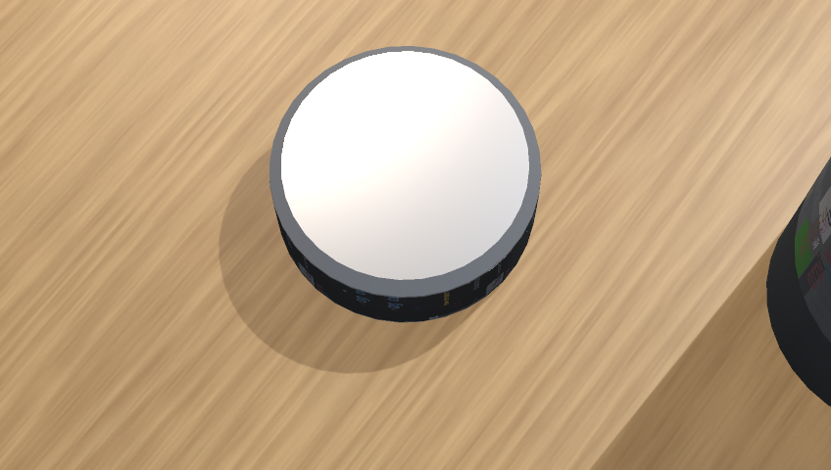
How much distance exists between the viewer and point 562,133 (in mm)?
507

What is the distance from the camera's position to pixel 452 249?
45.5 centimetres

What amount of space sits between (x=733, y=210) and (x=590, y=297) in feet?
0.19

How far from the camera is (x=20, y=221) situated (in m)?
0.50

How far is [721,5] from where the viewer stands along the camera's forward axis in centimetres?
52.3

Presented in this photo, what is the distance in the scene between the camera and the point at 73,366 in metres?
0.48

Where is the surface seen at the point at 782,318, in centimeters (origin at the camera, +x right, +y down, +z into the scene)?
(11.5, 2.6, 47.0)

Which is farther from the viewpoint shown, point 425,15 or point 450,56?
point 425,15

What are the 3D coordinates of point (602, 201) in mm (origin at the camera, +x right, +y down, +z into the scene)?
(62, -11, 498)

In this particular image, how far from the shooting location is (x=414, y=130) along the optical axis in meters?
0.47

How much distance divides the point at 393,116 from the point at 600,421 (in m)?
0.12

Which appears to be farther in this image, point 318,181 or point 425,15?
point 425,15

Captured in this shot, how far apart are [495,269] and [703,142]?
0.307 feet

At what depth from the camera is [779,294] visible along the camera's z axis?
469 millimetres

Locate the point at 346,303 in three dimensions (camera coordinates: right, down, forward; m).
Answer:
(-0.022, 0.022, 0.475)

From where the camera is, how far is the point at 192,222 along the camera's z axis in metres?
0.50

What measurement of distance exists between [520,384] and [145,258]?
0.13 meters

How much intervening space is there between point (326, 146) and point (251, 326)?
2.54 inches

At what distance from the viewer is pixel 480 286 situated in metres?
0.47

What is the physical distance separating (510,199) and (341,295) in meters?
0.06
